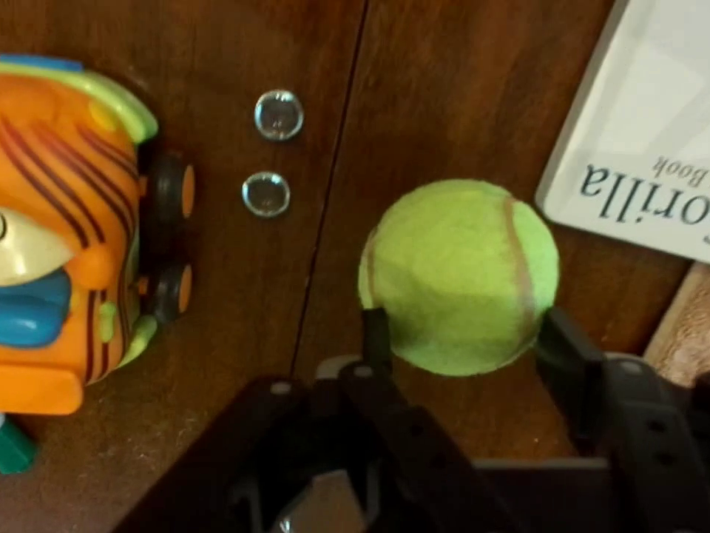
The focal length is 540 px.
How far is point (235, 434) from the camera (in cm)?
10.2
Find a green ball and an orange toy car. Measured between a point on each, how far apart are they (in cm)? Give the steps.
Green ball: at (456, 274), depth ≈ 14.8 cm
Orange toy car: at (17, 243), depth ≈ 16.4 cm
Difference across the image ≈ 13.0 cm
Depth difference = 16.4 − 14.8 = 1.6 cm
Total distance = √(difference across the image² + depth difference²) = √(13.0² + 1.6²) = 13.1 cm
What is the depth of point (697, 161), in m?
0.221
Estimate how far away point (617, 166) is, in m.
0.222
